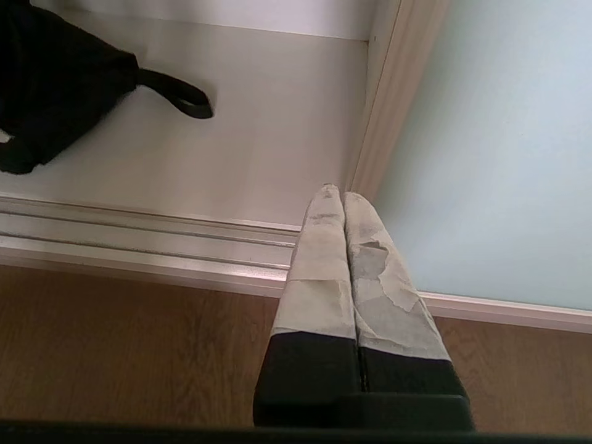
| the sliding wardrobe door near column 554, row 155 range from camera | 285 millimeters |
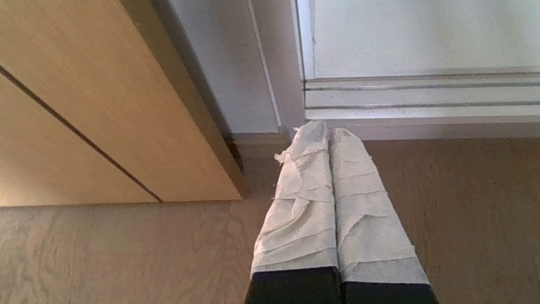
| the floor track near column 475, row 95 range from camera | 716 millimeters |
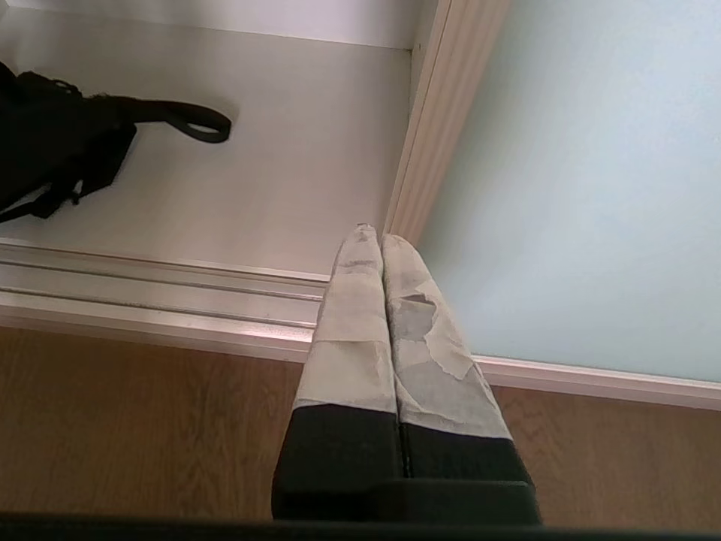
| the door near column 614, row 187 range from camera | 299 millimeters |
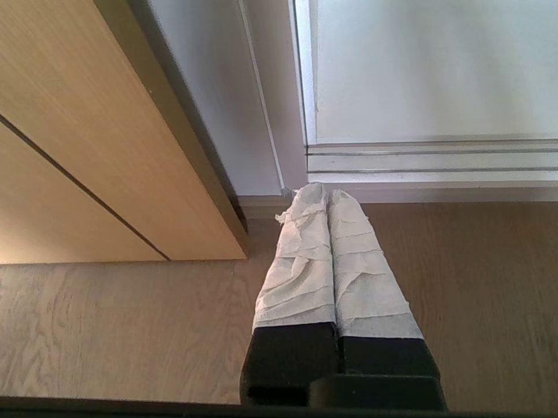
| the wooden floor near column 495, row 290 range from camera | 678 millimeters |
